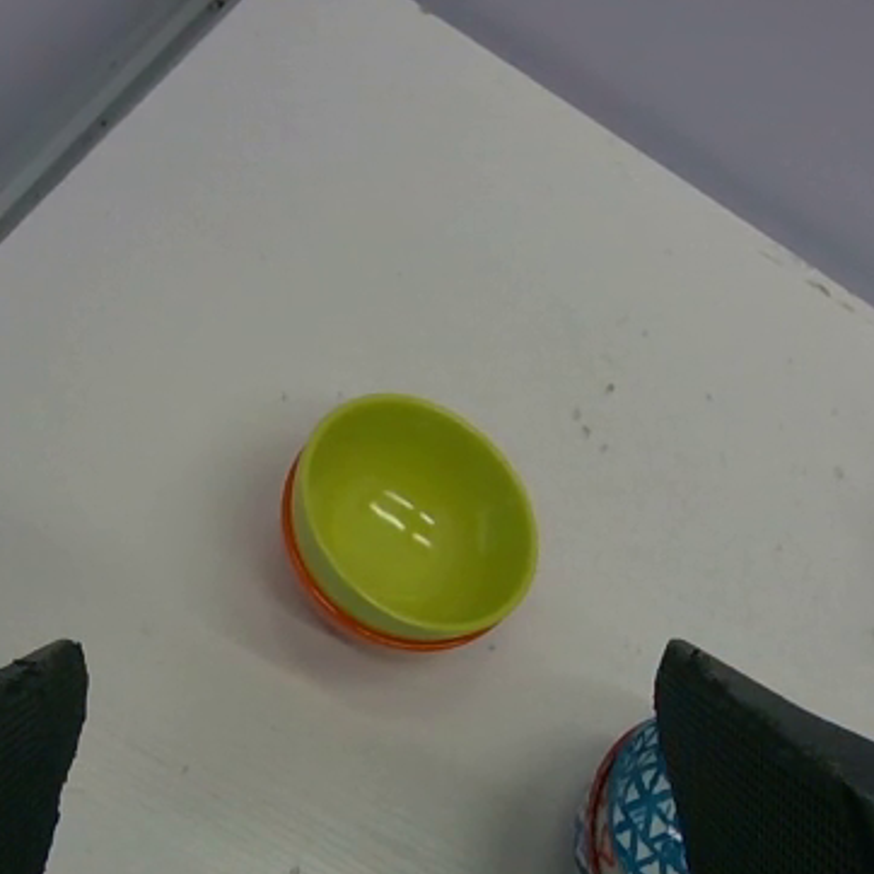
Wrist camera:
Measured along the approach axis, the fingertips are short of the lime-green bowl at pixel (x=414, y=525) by 22.0 cm.
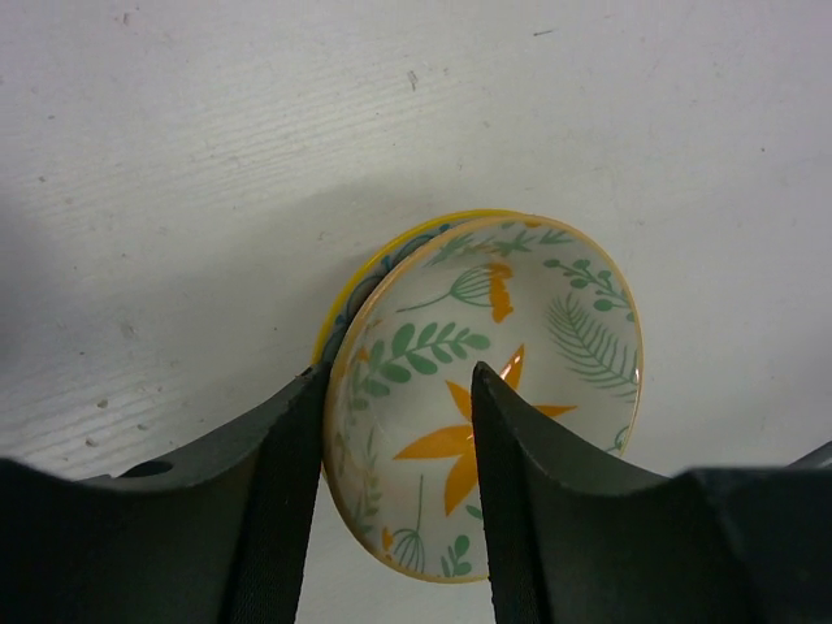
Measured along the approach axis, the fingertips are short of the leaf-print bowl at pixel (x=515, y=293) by 5.5 cm.
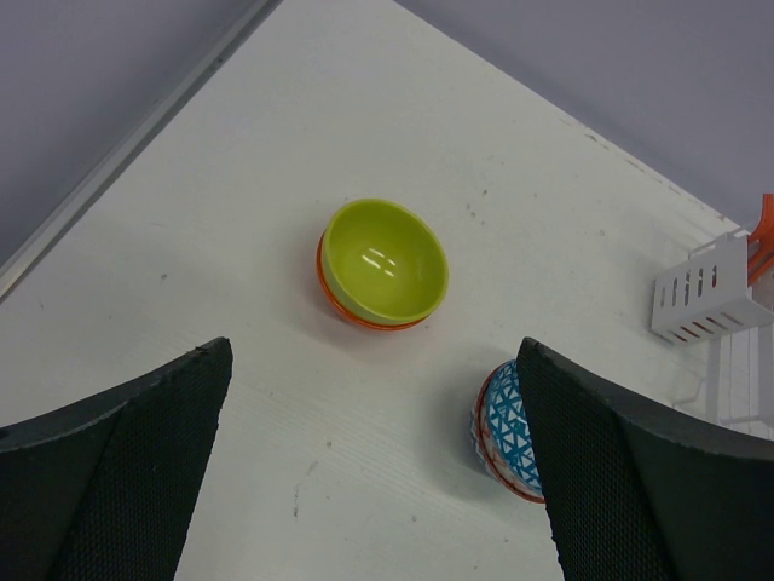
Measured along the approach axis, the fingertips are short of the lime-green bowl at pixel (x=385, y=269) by 22.0 cm.
